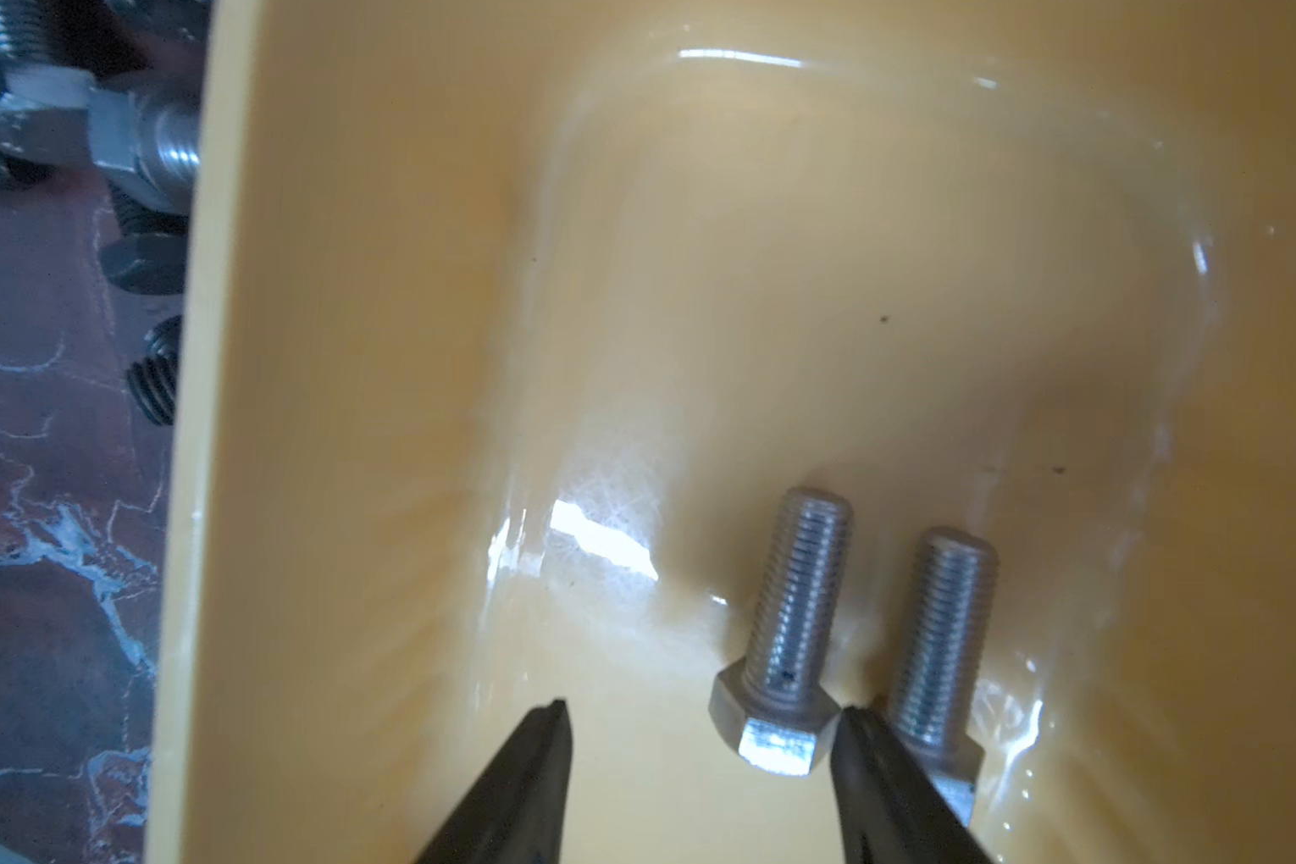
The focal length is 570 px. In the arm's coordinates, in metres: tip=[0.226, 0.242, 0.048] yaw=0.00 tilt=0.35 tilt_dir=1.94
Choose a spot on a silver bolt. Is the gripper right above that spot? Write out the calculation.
Silver bolt: pixel (776, 711)
Going straight down, the gripper lands at: (722, 614)
Offset right in the image ≈ 0.012 m
Offset up in the image ≈ -0.010 m
Image right, in the arm's axes = (cos(yaw), sin(yaw)) = (cos(0.00), sin(0.00)) = (1.000, 0.000)
Image up, in the arm's axes = (-sin(yaw), cos(yaw)) = (0.000, 1.000)
Move = offset right × image right + offset up × image up = 0.012 × (1.000, 0.000) + (-0.010) × (0.000, 1.000) = (0.012, -0.010) m
Target = tip + move = (0.226, 0.242) + (0.012, -0.010) = (0.238, 0.232) m
Length of the move = √(0.012² + (-0.010)²) = 0.016 m
Lined up (within 0.02 m)? 0.016 < 0.02, so yes
